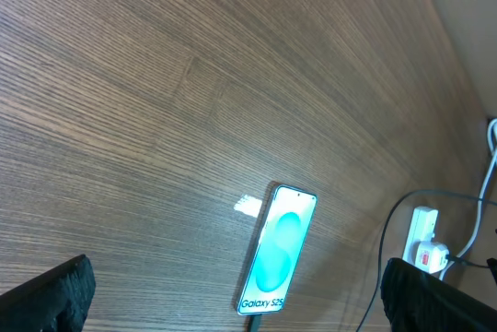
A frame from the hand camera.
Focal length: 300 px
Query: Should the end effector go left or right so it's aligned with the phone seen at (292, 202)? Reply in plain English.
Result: Confirmed: right.
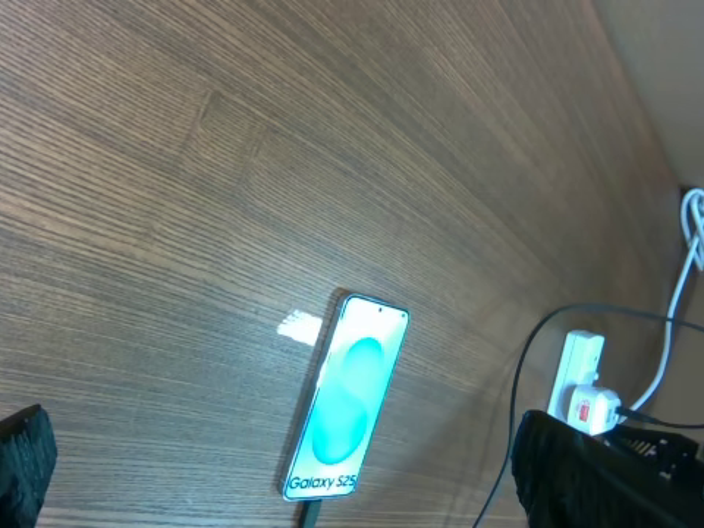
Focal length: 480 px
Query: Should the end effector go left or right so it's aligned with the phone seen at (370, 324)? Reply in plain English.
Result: Confirmed: right.
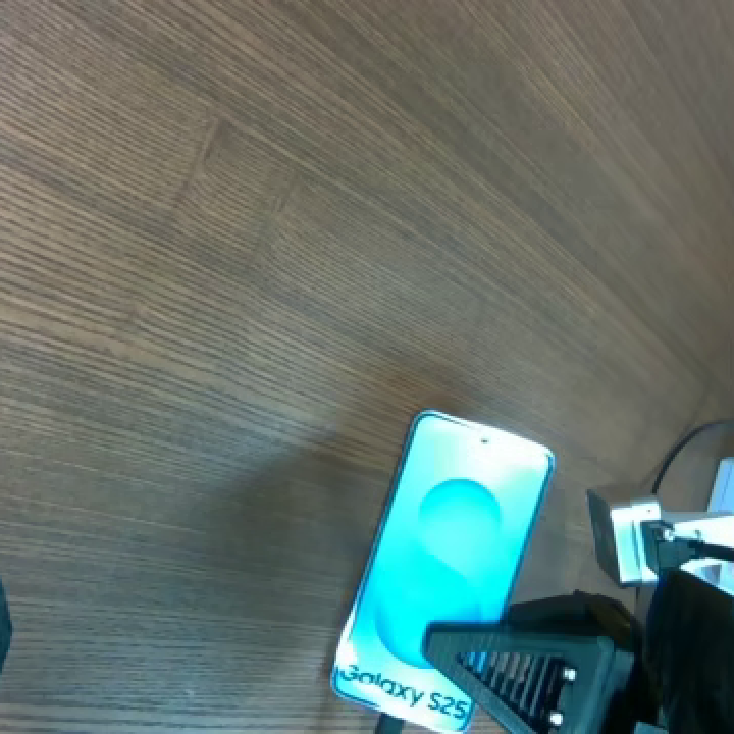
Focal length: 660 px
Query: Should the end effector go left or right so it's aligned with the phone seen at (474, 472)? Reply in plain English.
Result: Confirmed: right.
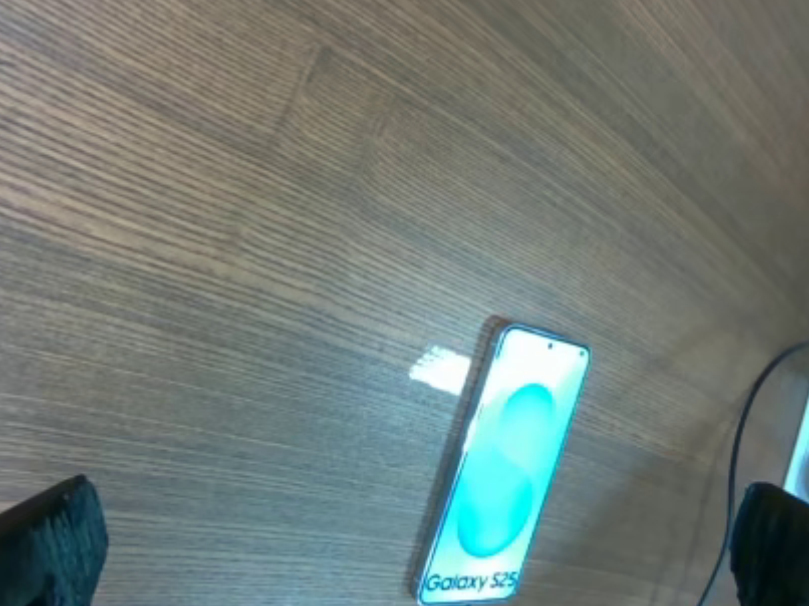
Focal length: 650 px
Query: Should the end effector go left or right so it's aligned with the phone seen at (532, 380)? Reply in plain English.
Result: Confirmed: right.
